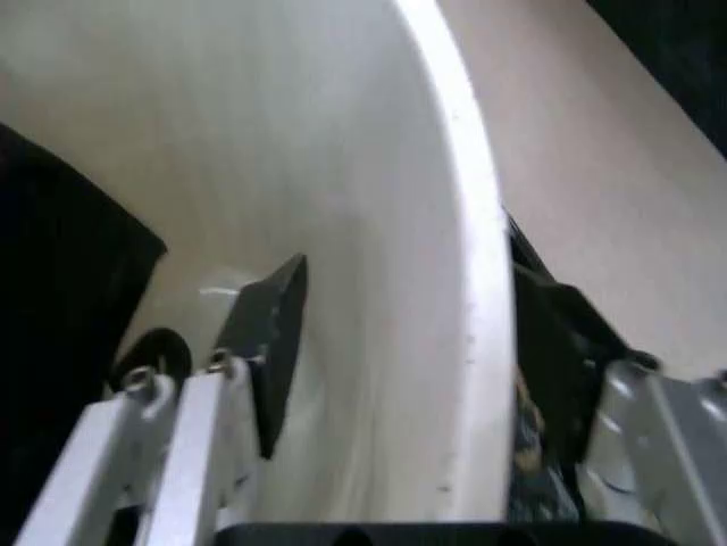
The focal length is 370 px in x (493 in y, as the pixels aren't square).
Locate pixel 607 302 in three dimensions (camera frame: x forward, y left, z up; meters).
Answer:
(0.278, -0.190, -0.016)

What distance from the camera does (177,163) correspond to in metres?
0.21

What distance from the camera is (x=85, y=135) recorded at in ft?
0.63

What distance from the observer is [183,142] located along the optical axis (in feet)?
0.68

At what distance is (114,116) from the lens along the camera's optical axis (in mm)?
192

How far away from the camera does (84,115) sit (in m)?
0.19

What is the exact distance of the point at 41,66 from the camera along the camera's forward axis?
16.9 cm

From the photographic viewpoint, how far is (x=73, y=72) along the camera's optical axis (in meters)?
0.17

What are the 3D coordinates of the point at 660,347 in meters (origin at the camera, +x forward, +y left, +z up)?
(0.256, -0.213, -0.039)

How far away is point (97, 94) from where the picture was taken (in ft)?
0.60

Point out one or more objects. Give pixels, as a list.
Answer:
- dark bag (63,296)
